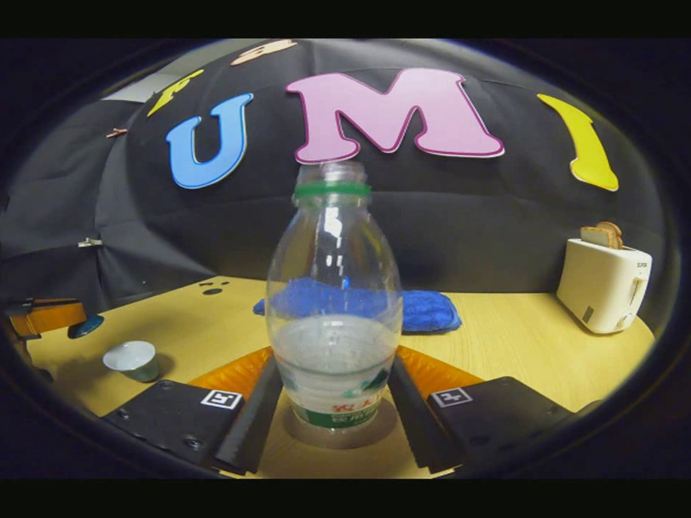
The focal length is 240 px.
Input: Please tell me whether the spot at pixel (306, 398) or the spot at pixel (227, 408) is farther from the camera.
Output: spot at pixel (306, 398)
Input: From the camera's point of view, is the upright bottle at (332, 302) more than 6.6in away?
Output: no
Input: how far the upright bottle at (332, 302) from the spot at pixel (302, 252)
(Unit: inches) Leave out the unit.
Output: 1.0
